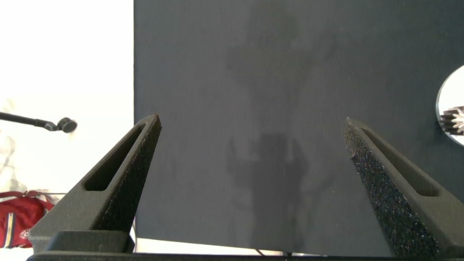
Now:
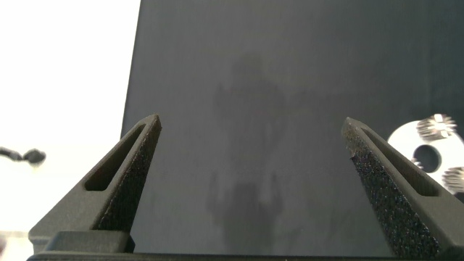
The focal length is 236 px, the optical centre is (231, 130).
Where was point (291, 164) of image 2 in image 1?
[319, 121]
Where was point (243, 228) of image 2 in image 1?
[269, 188]
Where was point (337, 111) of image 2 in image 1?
[376, 55]
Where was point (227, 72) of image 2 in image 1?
[243, 20]
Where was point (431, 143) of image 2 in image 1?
out of view
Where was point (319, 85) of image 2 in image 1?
[354, 25]
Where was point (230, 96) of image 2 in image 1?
[249, 48]
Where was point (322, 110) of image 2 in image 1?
[358, 56]
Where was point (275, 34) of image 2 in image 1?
out of view
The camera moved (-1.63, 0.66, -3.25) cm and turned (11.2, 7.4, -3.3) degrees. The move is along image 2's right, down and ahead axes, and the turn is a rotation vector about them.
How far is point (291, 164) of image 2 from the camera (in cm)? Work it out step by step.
Same point in image 1: (319, 121)
Lens distortion: small
Without the rotation = (319, 121) rotated by (-11.2, -7.4, 3.3) degrees = (286, 171)
Disparity in y = 171 − 164 = 7 px, too small to triangulate
Depth by eye ≈ 44.1 cm
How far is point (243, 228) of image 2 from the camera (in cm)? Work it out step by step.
Same point in image 1: (269, 188)
Lens distortion: small
Without the rotation = (269, 188) rotated by (-11.2, -7.4, 3.3) degrees = (235, 240)
Disparity in y = 240 − 228 = 12 px
Pixels from centre = 240 − 130 = 110 px
Depth = (focal length × move down − pixels from centre × move ahead) / disparity = (236 × 0.66 − 110 × (-3.25)) / 12 = (155.76 − (-357.5)) / 12 = 513.26 / 12 = 42.8 cm
